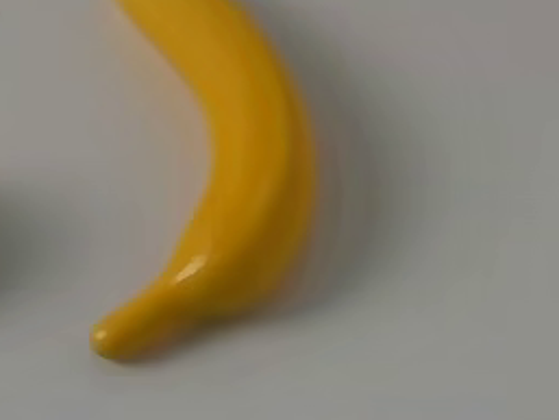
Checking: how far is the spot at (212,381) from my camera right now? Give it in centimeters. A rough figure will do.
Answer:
43cm
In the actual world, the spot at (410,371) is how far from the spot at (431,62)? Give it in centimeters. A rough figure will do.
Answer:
14cm
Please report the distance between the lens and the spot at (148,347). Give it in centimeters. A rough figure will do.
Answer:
43cm
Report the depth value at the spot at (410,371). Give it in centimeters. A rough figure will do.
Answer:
43cm
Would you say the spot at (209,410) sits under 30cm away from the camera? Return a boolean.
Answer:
false
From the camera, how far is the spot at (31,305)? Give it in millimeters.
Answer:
449mm
